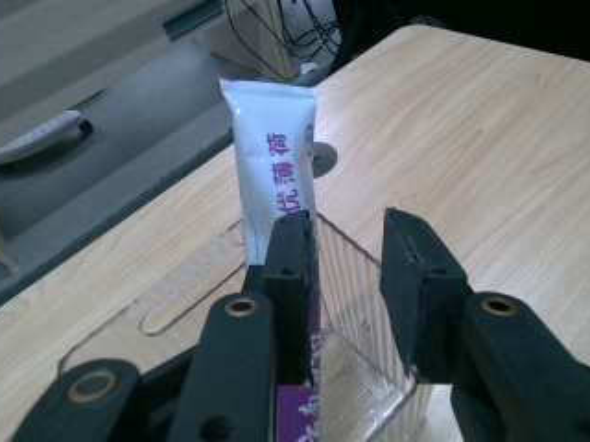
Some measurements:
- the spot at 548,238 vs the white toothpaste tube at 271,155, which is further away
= spot at 548,238
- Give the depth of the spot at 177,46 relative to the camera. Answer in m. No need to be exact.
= 1.32
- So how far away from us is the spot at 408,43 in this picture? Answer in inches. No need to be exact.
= 18
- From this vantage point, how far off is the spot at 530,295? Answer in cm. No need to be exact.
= 24
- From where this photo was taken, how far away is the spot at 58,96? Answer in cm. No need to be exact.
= 115
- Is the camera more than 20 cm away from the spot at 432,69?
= Yes
